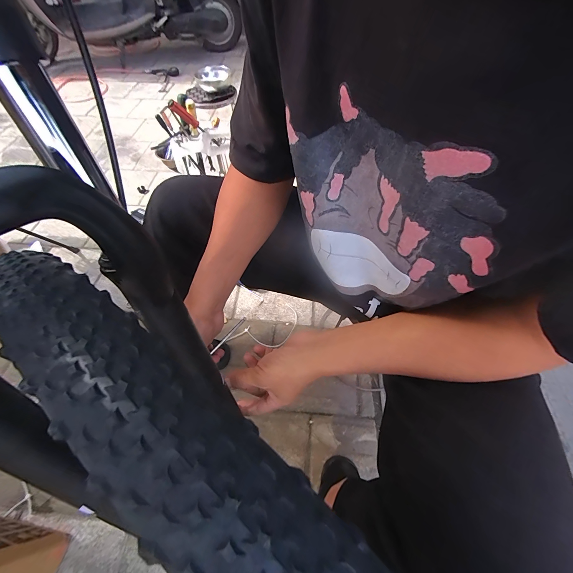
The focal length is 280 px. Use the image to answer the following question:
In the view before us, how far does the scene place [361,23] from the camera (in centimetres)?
18.1

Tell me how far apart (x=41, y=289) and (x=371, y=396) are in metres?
0.76

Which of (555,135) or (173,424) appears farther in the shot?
(555,135)

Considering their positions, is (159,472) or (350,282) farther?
(350,282)

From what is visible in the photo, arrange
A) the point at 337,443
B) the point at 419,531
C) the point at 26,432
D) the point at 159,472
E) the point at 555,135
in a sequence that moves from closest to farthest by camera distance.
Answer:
the point at 159,472 → the point at 555,135 → the point at 26,432 → the point at 419,531 → the point at 337,443

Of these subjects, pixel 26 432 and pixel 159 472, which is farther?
pixel 26 432

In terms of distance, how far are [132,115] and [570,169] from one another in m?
2.08

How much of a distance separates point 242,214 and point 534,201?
1.040 ft

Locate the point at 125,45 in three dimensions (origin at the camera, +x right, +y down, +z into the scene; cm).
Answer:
(-118.1, -176.9, 202.6)

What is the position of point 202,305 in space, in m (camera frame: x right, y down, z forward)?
(-0.116, 0.026, 0.384)

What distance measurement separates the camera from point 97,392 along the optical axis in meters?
0.10

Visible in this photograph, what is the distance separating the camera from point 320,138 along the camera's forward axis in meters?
0.25

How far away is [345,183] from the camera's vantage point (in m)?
0.28

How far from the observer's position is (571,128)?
0.13 meters

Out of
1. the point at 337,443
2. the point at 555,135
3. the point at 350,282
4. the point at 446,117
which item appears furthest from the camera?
the point at 337,443

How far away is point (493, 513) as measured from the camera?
24.1cm

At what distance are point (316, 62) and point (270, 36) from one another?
0.196 feet

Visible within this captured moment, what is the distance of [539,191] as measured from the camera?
15.6 centimetres

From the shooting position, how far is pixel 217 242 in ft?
1.32

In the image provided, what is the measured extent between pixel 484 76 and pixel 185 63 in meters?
2.42

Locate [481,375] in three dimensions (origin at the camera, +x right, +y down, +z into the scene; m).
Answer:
(0.195, 0.089, 0.277)

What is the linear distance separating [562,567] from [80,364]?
0.35 metres

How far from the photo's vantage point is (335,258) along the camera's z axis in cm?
33.2
